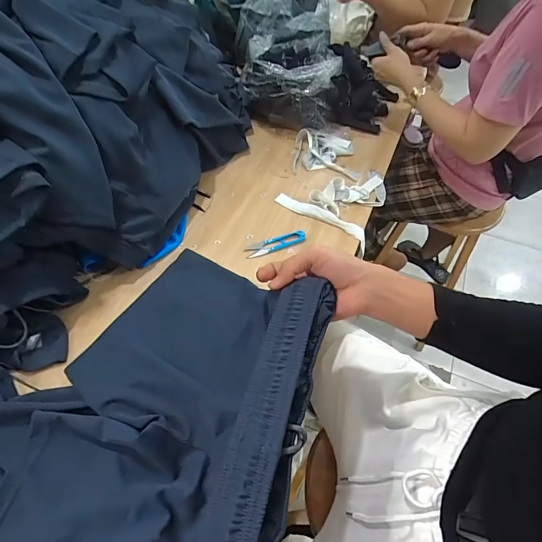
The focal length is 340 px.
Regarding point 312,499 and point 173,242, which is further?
point 173,242

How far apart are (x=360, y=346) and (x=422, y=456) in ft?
0.723

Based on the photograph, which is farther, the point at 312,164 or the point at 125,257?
the point at 312,164

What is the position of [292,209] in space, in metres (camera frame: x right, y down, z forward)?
(0.046, -0.128, 0.713)

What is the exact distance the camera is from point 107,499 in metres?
0.415

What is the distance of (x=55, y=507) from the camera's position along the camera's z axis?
0.410 meters

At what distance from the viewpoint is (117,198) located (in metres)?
0.575

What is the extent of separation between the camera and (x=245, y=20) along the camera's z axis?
0.903 meters

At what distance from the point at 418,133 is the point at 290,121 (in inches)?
16.95

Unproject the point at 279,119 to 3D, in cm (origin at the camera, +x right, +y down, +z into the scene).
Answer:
(2.1, -36.7, 83.9)

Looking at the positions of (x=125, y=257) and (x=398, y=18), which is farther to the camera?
(x=398, y=18)

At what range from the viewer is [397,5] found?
1.018m

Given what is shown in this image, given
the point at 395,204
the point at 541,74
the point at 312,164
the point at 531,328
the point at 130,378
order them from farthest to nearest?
the point at 395,204
the point at 312,164
the point at 541,74
the point at 130,378
the point at 531,328

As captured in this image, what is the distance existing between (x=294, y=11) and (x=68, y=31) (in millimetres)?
548

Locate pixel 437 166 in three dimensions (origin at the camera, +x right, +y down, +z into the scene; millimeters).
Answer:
(404, -251, 824)

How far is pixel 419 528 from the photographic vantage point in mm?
341

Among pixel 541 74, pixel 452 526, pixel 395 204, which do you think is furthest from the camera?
pixel 395 204

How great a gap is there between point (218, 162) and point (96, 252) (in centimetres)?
33.5

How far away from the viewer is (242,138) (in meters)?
0.805

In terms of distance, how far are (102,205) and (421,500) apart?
589 mm

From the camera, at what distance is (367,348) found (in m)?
0.581

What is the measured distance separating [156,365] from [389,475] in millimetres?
346

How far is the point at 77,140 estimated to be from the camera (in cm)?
52.6
